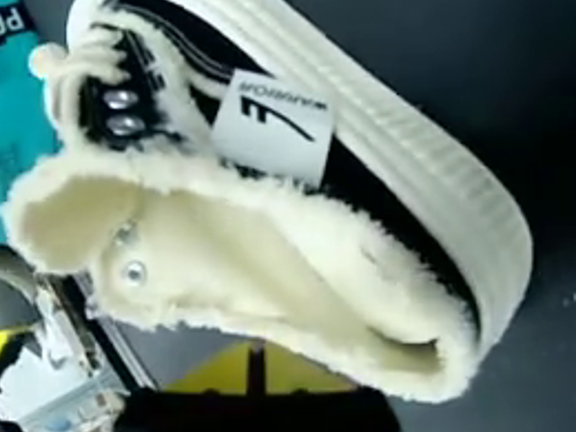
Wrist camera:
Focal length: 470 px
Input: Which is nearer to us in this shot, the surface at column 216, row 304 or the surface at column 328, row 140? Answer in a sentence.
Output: Weighing the surface at column 216, row 304 against the surface at column 328, row 140 for camera distance, the nearer is the surface at column 328, row 140.
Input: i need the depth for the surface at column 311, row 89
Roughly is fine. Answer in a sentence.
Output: Seen from the camera, the surface at column 311, row 89 lies at a depth of 16 cm.
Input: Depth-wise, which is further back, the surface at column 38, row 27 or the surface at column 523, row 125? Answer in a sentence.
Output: Between the surface at column 38, row 27 and the surface at column 523, row 125, the greater distance from the camera belongs to the surface at column 38, row 27.
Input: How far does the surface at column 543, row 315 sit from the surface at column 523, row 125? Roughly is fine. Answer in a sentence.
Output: Measured point to point, the surface at column 523, row 125 and the surface at column 543, row 315 are 7 cm apart.
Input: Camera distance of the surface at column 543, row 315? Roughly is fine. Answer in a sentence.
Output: The distance between the camera and the surface at column 543, row 315 comes out to 15 cm.
